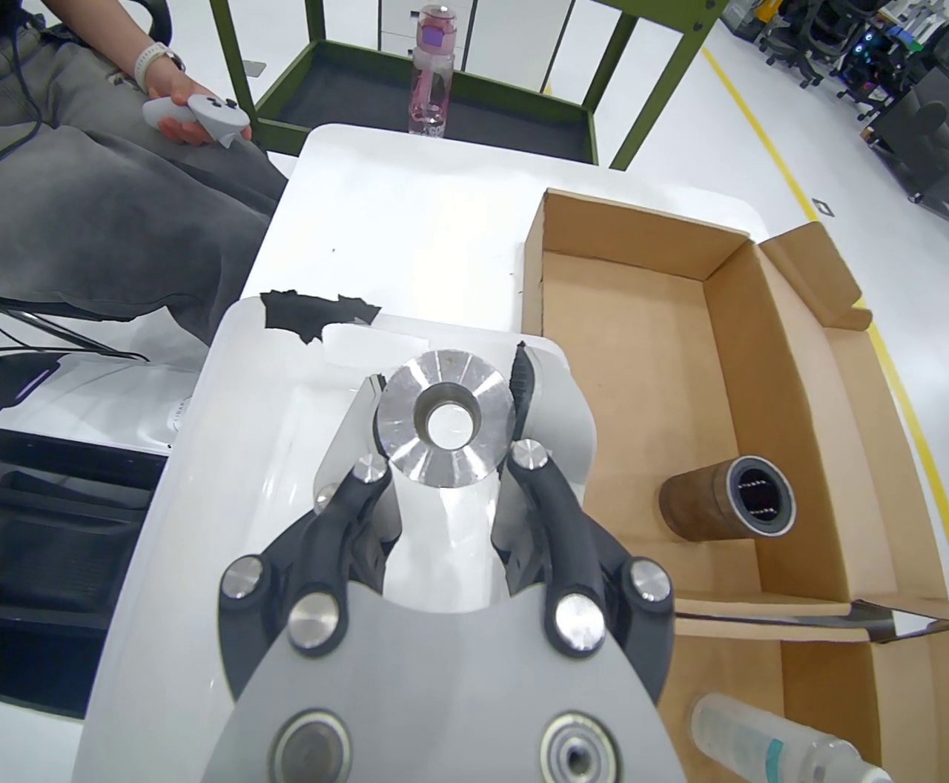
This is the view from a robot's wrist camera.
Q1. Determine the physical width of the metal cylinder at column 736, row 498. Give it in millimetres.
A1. 50 millimetres

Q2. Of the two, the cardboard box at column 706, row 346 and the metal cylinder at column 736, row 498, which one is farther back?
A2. the cardboard box

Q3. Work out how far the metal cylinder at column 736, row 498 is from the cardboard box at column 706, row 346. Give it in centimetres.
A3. 19 centimetres

